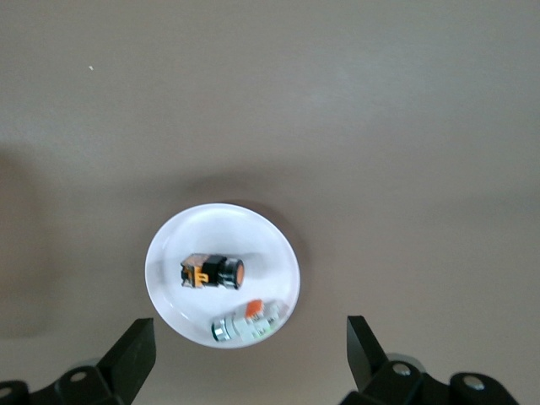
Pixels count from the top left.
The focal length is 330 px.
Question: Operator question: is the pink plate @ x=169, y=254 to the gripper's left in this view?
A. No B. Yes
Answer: B

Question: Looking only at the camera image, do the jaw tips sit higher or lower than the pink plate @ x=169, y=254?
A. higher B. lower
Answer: B

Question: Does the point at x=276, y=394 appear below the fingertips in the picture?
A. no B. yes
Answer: B

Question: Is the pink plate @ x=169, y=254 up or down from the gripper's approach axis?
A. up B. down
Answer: B

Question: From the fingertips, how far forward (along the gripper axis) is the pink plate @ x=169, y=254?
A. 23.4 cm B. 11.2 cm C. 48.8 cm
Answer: A

